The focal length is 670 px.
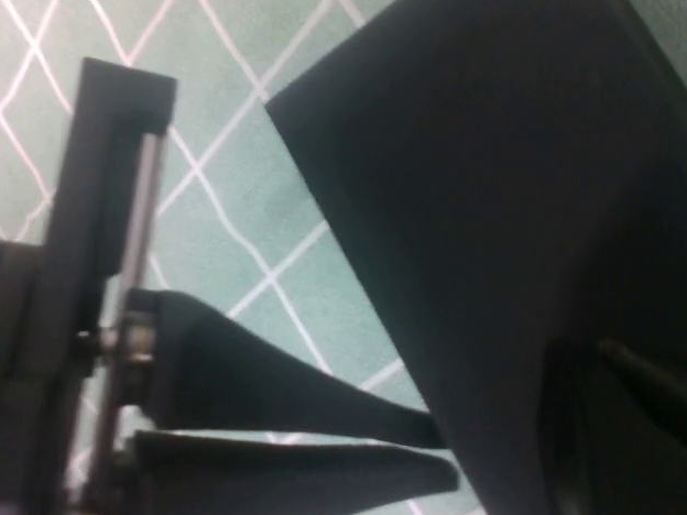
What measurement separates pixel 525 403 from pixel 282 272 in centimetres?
10.8

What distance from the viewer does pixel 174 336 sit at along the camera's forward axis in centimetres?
12.7

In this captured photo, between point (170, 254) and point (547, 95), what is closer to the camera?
point (547, 95)

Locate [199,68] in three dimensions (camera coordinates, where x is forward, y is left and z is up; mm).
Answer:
(240, 51, 67)

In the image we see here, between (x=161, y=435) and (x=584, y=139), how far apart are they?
0.339 feet

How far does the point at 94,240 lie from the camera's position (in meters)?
0.13

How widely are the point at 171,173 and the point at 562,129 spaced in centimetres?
16.1

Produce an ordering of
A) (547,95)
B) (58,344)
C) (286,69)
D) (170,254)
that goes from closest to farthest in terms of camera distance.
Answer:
(58,344)
(547,95)
(286,69)
(170,254)

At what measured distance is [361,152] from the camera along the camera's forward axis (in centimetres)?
15.9

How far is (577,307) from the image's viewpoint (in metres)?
0.14

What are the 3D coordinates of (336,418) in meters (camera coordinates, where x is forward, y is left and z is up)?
(0.144, 0.002, -0.035)

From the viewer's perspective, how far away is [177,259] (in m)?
0.26

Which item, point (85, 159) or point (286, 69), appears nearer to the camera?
point (85, 159)

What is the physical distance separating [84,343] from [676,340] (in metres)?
0.11

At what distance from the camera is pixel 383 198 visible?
0.518 feet

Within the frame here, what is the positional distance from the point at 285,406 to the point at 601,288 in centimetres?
6.9

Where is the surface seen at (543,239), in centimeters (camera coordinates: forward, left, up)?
(14.3, -4.2, 0.4)

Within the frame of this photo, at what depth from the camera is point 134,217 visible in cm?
13.7

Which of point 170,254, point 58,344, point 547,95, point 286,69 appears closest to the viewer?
point 58,344

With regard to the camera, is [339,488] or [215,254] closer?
[339,488]

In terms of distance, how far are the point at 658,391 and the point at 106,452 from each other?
100 mm

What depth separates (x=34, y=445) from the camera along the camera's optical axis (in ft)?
0.37

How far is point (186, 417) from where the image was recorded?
12.6 centimetres
